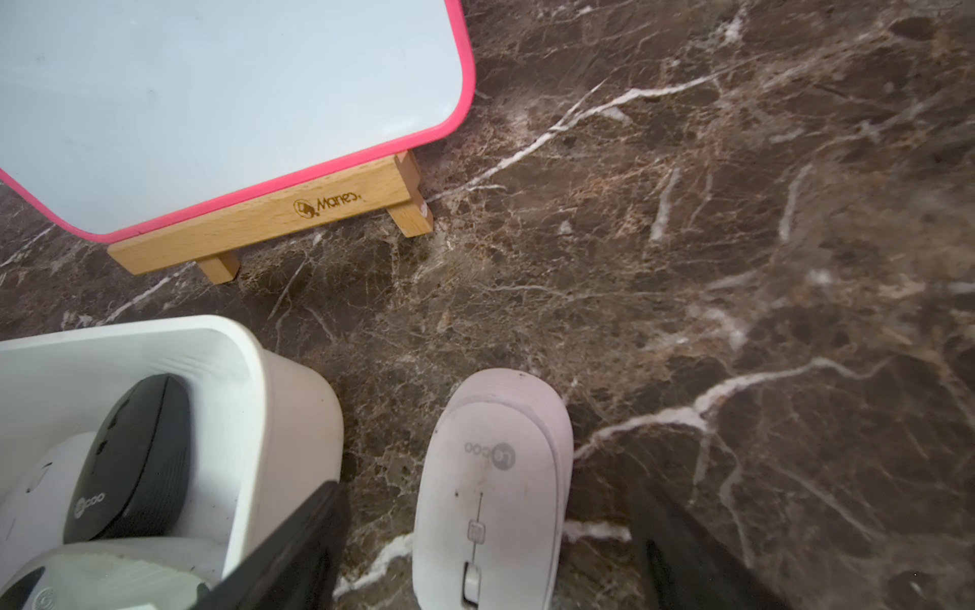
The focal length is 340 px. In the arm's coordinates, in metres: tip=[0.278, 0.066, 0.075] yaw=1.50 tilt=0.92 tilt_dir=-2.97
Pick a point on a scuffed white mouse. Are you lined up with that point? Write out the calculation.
Scuffed white mouse: at (496, 492)
Spot straight below the gripper: (513, 494)
Gap right in the picture ~ -0.006 m
Gap up in the picture ~ 0.001 m
Picture right, in the arm's axes = (cos(yaw), sin(yaw)) = (cos(1.50), sin(1.50)) = (0.071, 0.997)
Picture up, in the arm's axes = (-sin(yaw), cos(yaw)) = (-0.997, 0.071)
Move = gap right * picture right + gap up * picture up = -0.006 * (0.071, 0.997) + 0.001 * (-0.997, 0.071) = (-0.001, -0.006) m
New position = tip + move = (0.278, 0.066) + (-0.001, -0.006) = (0.277, 0.060) m
Length of the move = sqrt((-0.001)**2 + (-0.006)**2) = 0.006 m
Lined up (within 0.02 m)? 0.006 < 0.02, so yes
